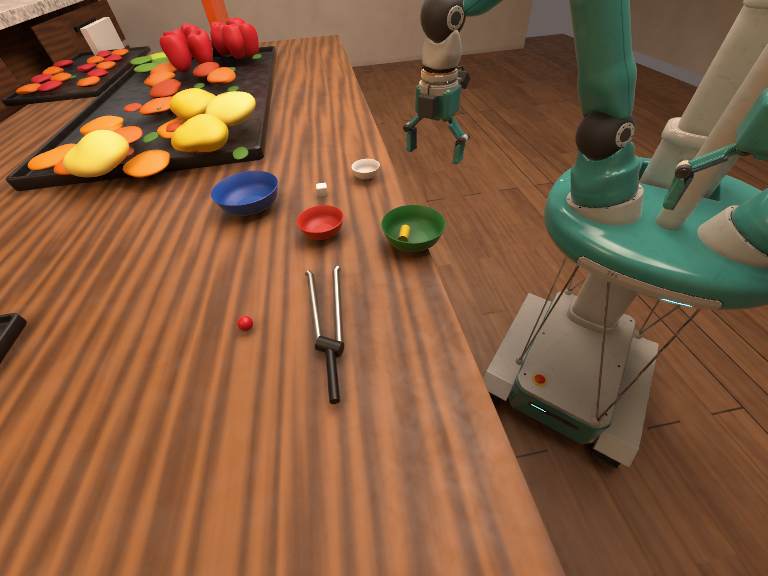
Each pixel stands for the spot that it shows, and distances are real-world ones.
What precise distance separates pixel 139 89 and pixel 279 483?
210.3cm

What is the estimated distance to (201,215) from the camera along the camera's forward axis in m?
0.969

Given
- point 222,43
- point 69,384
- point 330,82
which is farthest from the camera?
point 222,43

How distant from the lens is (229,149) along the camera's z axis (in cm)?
121.6

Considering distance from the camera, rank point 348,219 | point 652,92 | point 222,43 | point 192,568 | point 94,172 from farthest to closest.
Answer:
point 652,92
point 222,43
point 94,172
point 348,219
point 192,568

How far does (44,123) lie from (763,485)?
3.091 metres

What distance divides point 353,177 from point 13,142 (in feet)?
4.811

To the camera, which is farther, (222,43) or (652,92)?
(652,92)

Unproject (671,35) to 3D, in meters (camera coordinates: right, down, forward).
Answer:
(3.304, -2.902, 3.954)

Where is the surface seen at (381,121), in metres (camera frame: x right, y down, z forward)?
(-0.024, -1.591, 3.287)

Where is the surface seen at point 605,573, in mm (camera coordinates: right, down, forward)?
(637, 821, 989)

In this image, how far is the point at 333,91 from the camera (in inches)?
64.16

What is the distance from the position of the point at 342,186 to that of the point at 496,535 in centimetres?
90.5

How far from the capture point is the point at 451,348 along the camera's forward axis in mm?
632

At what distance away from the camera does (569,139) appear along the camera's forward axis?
2843 millimetres

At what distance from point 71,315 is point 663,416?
72.54 inches

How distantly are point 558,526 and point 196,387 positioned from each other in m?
1.140

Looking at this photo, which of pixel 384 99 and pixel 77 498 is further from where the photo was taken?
pixel 384 99

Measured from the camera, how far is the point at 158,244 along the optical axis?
888 millimetres

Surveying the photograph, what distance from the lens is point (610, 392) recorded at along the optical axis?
1.130m

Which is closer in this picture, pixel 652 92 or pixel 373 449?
pixel 373 449

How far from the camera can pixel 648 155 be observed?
102.42 inches

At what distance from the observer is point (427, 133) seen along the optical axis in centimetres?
305.5
